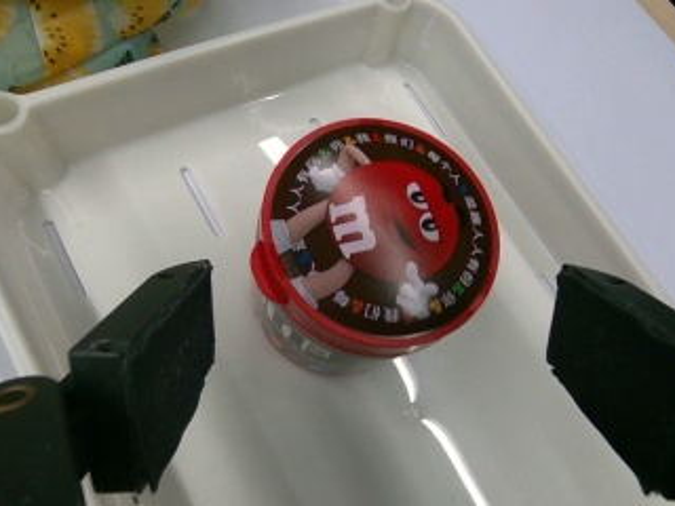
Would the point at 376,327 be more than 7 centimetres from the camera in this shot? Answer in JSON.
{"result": true}

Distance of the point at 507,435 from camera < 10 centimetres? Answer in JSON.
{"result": false}

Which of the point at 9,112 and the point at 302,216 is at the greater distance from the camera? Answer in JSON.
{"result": "point at 9,112"}

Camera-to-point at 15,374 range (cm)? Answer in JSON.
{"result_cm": 15.7}

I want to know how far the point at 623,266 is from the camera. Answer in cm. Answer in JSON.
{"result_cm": 18.5}

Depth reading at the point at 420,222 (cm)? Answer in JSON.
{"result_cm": 11.9}

